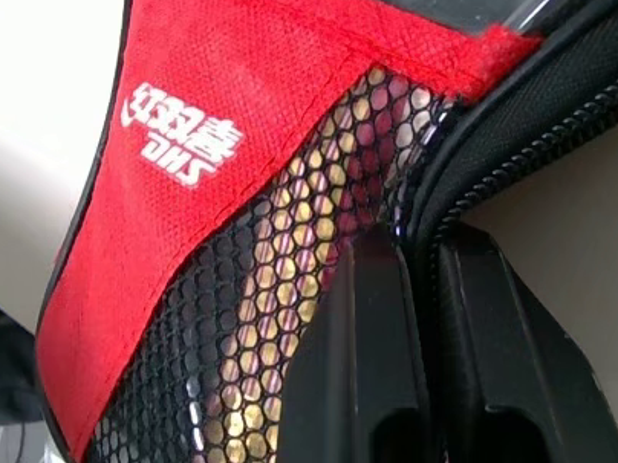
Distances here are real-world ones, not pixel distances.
I'm wondering how far pixel (386, 136) is from pixel (410, 262). -> 2.1 centimeters.
Tell which is farther away: pixel (202, 43) or pixel (499, 147). -> Pixel (202, 43).
Where along the depth axis is pixel (299, 43), counting from the camera? -> 10.6 centimeters.
Pixel (263, 40) nearer to the lens than pixel (410, 262)? -> Nope.
What's the distance to pixel (352, 139) from the camera position? -> 9.6 centimeters.
How far would I have to move to get from pixel (299, 43) to pixel (202, 43) in a straight line? -> 2.7 centimeters.
